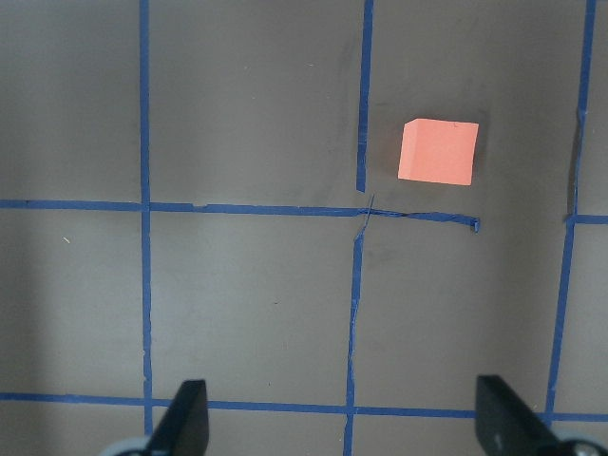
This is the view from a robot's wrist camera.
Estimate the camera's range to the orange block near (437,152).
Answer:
Around 42 cm
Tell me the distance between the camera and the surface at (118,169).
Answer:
Around 49 cm
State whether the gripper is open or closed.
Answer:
Open
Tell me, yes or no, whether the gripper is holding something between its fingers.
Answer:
No
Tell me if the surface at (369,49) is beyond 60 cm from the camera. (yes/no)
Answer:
No
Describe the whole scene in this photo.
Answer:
A plain grey surface is marked with blue lines that form a rough grid, with some gaps and worn stretches. A single salmon-coloured block sits in the upper right part of the view. Two dark gripper fingers show at the bottom edge.
